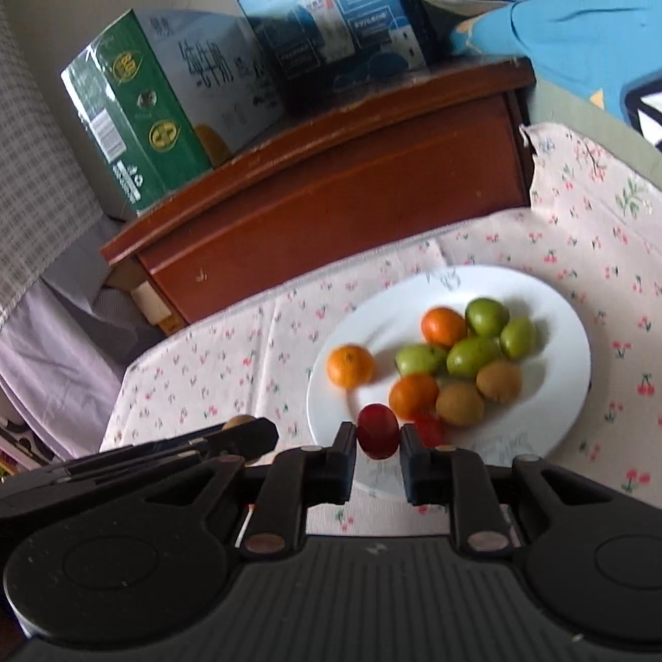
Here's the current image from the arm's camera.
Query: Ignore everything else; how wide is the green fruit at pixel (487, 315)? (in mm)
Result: 30 mm
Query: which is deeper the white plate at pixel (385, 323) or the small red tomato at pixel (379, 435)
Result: The white plate
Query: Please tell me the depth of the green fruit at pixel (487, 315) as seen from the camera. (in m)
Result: 0.253 m
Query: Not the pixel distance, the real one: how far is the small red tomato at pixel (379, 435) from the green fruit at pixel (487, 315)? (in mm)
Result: 147 mm
